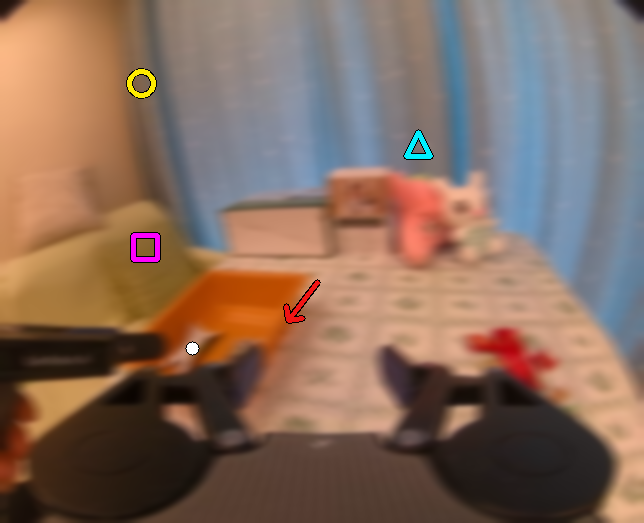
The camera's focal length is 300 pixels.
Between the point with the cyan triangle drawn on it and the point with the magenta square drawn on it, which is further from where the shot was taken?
the point with the magenta square drawn on it

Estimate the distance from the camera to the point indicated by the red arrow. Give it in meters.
approx. 0.469m

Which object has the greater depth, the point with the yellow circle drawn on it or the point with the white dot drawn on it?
the point with the yellow circle drawn on it

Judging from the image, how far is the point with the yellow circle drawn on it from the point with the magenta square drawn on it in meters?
approx. 0.886m

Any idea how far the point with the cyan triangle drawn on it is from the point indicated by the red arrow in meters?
approx. 0.585m

